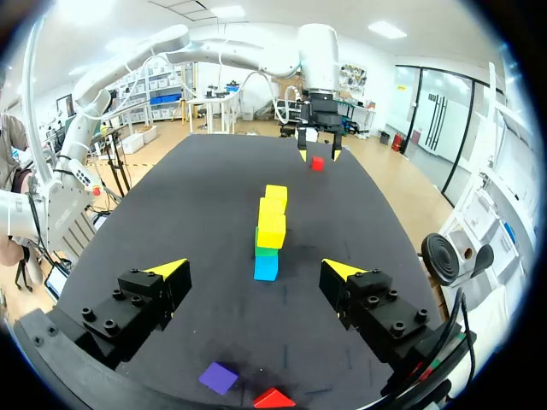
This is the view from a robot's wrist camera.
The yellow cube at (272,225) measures three centimetres across.
